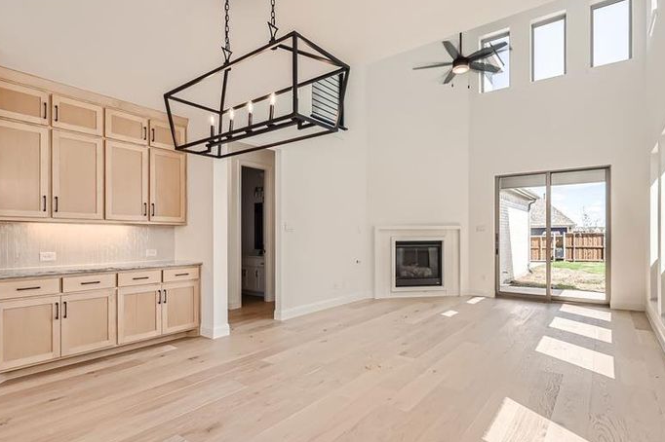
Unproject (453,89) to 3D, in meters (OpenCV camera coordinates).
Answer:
(2.38, -2.56, 7.37)

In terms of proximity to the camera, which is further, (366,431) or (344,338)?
(344,338)

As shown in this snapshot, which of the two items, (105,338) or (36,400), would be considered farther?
(105,338)

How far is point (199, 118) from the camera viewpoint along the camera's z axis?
4462 millimetres

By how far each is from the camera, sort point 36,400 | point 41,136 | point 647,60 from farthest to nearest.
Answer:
point 647,60 → point 41,136 → point 36,400

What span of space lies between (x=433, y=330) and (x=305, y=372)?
78.7 inches

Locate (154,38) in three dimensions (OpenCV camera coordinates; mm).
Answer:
(-1429, -1461, 3088)

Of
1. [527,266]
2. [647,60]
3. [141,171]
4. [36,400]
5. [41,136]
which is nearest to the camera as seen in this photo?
[36,400]

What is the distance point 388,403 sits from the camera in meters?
2.57

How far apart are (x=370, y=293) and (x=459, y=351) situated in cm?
324

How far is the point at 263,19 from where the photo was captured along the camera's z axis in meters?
2.82

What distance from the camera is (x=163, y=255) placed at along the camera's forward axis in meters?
4.66

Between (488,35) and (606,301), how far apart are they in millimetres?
5308

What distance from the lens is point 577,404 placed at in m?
2.54

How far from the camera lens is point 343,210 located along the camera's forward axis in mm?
6477

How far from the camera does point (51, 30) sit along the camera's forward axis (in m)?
2.95

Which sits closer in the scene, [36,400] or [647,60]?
[36,400]

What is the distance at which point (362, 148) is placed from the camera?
708 centimetres

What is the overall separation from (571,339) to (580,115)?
4037 millimetres

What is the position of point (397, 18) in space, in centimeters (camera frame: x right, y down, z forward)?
(44, -138, 260)

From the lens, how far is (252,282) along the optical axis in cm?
723

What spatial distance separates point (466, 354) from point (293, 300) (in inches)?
102

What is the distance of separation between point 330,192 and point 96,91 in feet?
11.2
